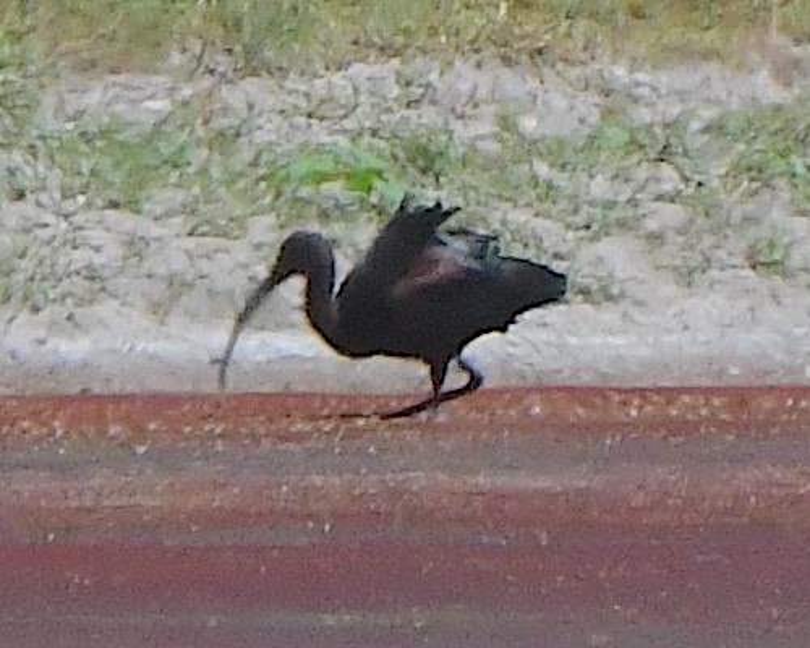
Camera-to-dark bird range? A rough figure will do. Spell it out.
Four hundred five centimetres
